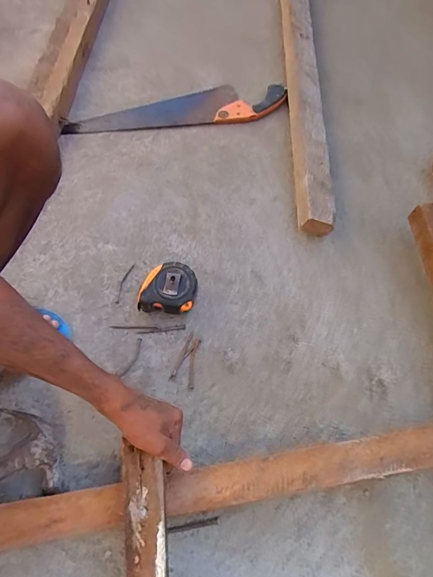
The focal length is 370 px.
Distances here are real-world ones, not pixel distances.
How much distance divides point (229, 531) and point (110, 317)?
1.143 ft

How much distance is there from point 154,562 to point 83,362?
226 mm

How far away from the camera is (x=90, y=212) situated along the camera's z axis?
2.263ft

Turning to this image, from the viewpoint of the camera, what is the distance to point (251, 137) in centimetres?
76.4

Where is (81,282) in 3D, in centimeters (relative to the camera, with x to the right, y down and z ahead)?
(-22.6, -1.0, 62.9)

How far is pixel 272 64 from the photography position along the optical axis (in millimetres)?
892

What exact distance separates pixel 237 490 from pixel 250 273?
0.327 meters

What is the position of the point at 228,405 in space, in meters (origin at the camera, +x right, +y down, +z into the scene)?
(0.017, 0.172, 0.551)

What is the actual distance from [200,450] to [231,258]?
31.0cm

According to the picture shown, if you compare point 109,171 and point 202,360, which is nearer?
point 202,360

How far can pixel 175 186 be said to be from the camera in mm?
709

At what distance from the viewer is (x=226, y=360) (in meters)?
0.579

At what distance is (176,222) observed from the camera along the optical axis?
0.678m

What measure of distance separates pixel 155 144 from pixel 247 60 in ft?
1.412

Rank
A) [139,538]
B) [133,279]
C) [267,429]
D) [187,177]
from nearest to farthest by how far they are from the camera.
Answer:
[139,538], [267,429], [133,279], [187,177]

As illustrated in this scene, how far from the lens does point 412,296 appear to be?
624 mm

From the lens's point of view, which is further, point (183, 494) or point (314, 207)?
point (314, 207)

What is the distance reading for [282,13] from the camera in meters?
0.894

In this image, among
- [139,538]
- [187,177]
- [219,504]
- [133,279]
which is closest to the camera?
[139,538]

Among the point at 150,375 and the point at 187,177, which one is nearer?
the point at 150,375

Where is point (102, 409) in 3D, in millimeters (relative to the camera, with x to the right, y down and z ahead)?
(-126, 133, 412)

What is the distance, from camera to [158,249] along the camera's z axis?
2.170 ft

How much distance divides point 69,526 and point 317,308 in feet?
1.488
